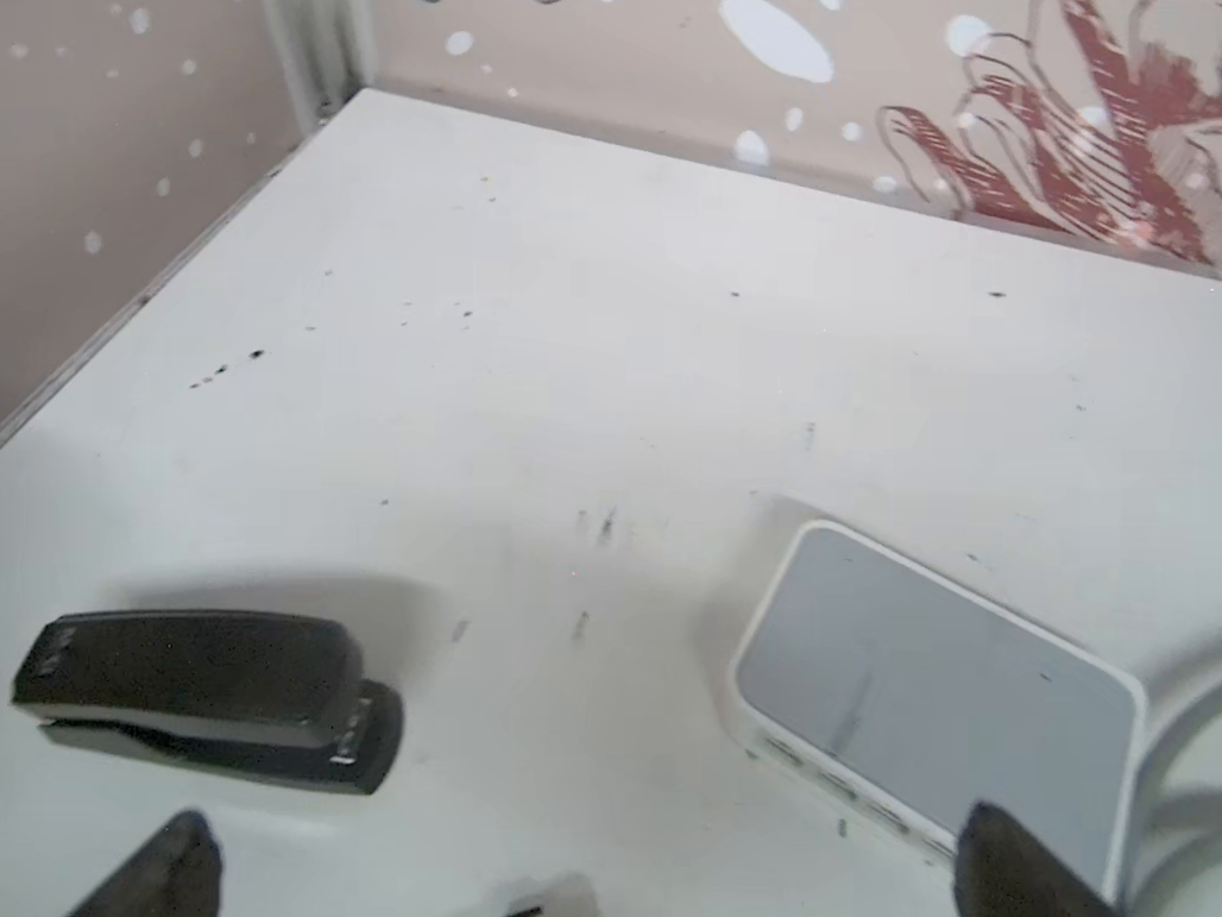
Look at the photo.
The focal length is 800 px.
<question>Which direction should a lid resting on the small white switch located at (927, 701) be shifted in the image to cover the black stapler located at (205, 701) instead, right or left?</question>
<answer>Left</answer>
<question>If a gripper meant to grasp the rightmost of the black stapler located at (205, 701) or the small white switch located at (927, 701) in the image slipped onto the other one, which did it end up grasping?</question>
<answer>The black stapler</answer>
